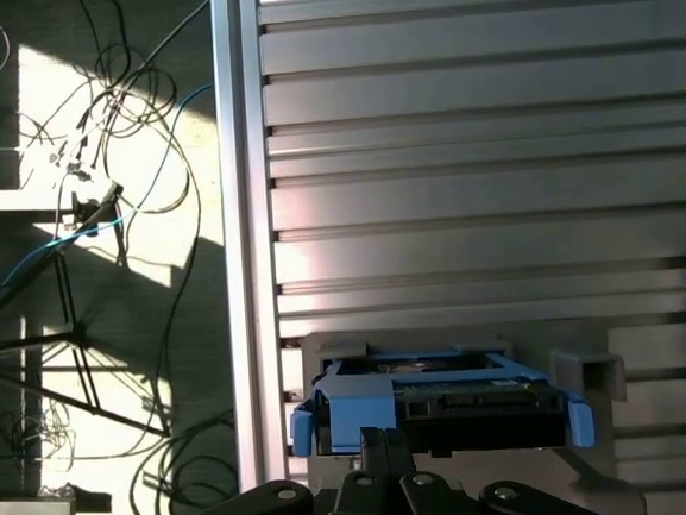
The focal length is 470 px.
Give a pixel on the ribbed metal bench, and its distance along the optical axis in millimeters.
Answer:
[471, 158], 347 millimeters

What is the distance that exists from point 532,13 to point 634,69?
3.37 inches

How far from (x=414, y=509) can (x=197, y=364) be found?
1.19 metres

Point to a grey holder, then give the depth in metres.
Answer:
(590, 365), 0.310 metres

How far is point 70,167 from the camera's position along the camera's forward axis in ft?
4.02

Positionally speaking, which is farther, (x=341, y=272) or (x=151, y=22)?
(x=151, y=22)

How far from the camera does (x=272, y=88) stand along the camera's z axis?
0.36 m

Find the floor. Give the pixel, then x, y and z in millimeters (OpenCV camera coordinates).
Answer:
(43, 85), at (-787, -453, 1251)

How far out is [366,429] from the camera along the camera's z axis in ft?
0.49

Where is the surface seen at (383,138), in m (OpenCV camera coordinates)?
(0.030, -0.088, 0.353)

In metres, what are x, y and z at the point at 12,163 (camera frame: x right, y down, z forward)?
(-0.864, -0.246, 1.241)

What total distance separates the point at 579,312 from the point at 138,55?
4.227 feet

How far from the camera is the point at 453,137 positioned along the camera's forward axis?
1.145 ft

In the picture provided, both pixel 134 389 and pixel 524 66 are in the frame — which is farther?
pixel 134 389

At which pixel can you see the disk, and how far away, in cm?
(471, 399), 18.8 cm

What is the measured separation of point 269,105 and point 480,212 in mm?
178

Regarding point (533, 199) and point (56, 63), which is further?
point (56, 63)

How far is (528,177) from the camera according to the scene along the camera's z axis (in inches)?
13.51

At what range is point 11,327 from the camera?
3.998 ft

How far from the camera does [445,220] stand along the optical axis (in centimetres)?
34.6

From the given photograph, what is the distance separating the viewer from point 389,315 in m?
0.34
